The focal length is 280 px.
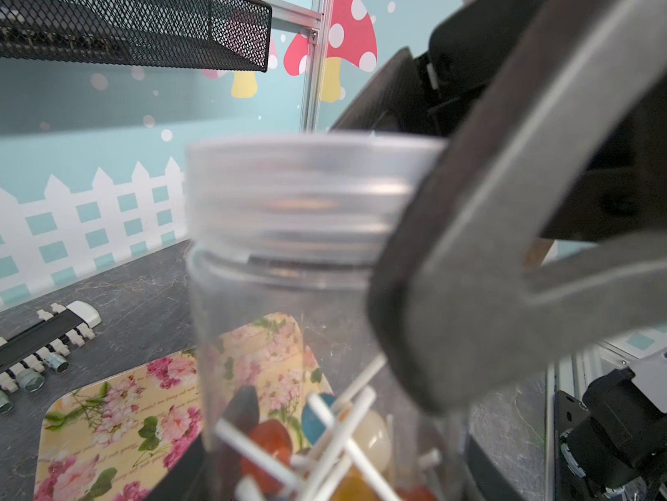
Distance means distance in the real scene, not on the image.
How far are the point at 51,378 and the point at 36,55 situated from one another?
33.9 cm

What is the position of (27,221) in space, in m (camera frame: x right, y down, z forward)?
(-0.464, -0.041, 0.417)

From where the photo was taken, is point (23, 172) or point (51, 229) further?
point (51, 229)

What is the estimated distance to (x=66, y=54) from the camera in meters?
0.261

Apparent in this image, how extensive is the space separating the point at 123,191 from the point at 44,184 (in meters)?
0.105

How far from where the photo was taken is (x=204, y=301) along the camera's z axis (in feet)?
0.203

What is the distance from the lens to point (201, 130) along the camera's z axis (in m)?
0.579

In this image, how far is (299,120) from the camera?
802 mm

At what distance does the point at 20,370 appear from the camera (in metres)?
0.336

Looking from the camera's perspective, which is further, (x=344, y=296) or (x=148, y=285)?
(x=148, y=285)

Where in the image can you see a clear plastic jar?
(272, 325)

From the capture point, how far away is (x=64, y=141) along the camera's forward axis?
1.356 feet

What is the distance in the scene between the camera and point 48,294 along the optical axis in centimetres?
44.0

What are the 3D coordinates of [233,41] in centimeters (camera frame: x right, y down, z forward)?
(-16.2, -31.5, 44.0)

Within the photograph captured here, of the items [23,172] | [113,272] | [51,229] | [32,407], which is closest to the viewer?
[32,407]

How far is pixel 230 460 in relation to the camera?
0.061m

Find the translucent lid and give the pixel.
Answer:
[308,195]

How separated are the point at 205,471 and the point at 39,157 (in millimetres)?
550

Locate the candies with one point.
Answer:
(316,434)

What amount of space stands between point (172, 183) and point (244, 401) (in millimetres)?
627
